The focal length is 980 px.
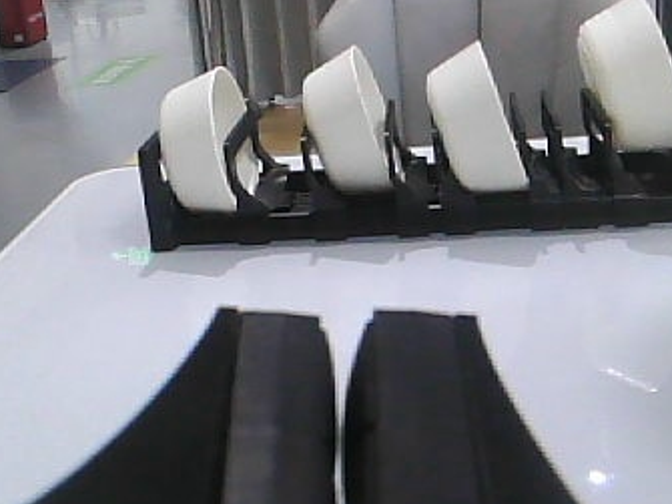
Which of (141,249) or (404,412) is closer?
(404,412)

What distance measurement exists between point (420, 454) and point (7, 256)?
0.719 meters

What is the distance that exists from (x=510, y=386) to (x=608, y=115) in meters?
0.259

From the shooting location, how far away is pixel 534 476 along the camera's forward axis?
0.087 metres

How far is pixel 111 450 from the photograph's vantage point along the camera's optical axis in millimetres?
86

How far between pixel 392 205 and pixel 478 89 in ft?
0.351

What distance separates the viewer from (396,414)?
0.306 ft

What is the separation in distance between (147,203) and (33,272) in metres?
0.096

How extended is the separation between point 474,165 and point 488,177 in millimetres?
14

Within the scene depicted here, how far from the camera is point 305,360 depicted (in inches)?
4.04

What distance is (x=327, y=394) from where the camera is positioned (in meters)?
0.098

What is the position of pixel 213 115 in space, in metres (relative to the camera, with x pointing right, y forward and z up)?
(-0.089, 0.711, 0.099)

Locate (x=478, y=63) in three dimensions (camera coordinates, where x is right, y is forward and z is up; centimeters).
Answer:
(10.0, 68.2, 13.2)

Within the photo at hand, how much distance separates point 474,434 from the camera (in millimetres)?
91

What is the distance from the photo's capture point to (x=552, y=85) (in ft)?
4.803

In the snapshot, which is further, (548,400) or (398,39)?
(398,39)

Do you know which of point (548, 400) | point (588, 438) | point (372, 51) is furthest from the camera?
point (372, 51)

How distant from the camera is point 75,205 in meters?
0.856

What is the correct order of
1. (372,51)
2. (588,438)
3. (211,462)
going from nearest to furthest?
(211,462) < (588,438) < (372,51)

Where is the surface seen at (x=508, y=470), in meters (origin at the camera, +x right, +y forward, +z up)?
(0.015, 0.087, -0.019)

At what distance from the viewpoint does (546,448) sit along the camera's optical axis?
0.467m

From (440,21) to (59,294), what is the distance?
985mm

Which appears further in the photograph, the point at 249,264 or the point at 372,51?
the point at 372,51
